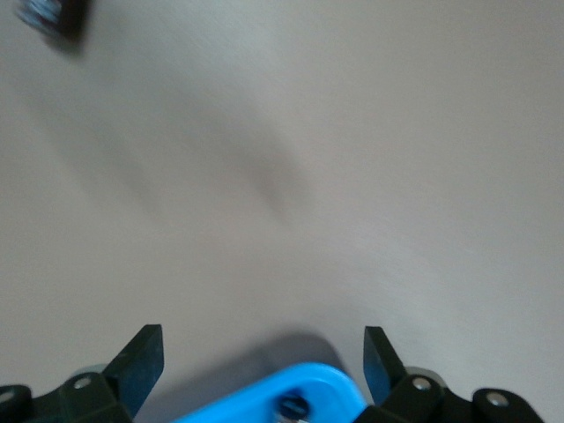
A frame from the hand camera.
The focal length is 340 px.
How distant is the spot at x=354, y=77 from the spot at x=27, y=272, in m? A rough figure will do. The spot at x=354, y=77 lies at a distance from the spot at x=27, y=272 of about 0.30 m.
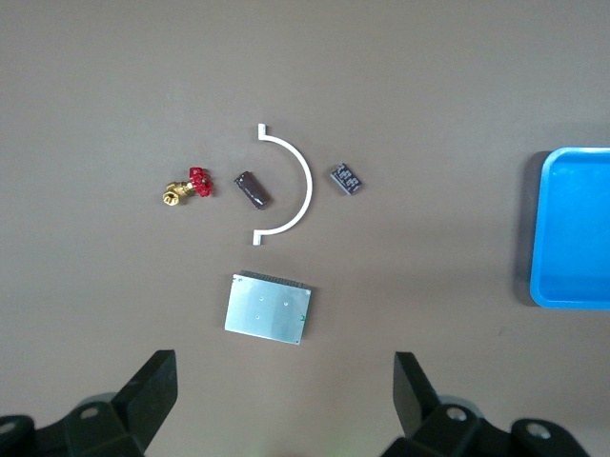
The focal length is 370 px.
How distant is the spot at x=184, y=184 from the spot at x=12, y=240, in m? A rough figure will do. The spot at x=184, y=184 lies at a distance from the spot at x=12, y=240 of about 0.34 m.
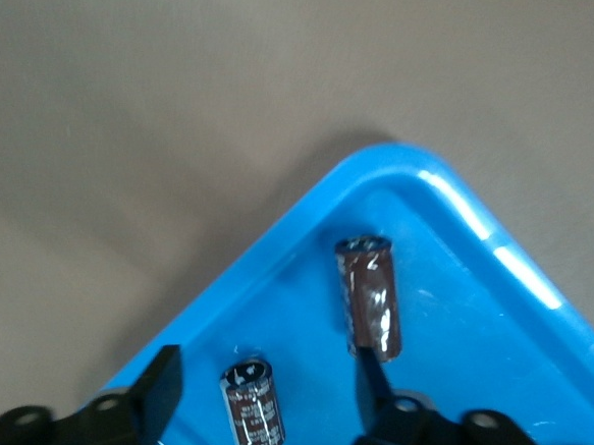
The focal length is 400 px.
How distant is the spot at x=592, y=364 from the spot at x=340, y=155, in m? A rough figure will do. The spot at x=592, y=364 lies at a distance from the spot at x=340, y=155 of about 0.16 m.
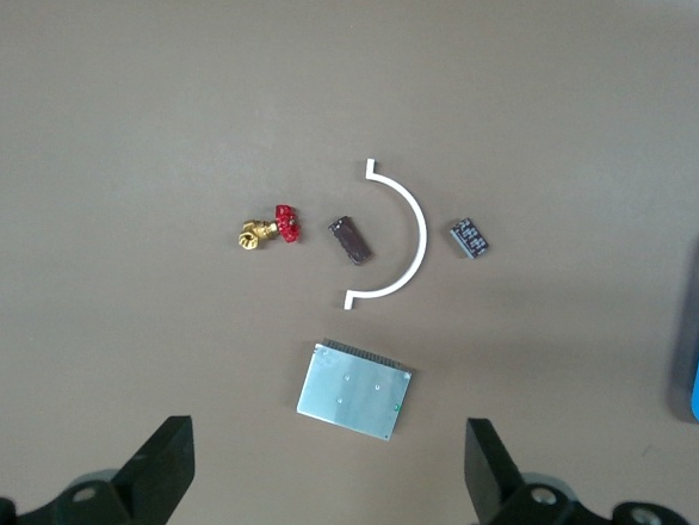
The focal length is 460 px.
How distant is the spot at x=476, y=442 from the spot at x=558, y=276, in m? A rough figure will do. The spot at x=476, y=442 lies at a distance from the spot at x=558, y=276 of about 0.53 m.
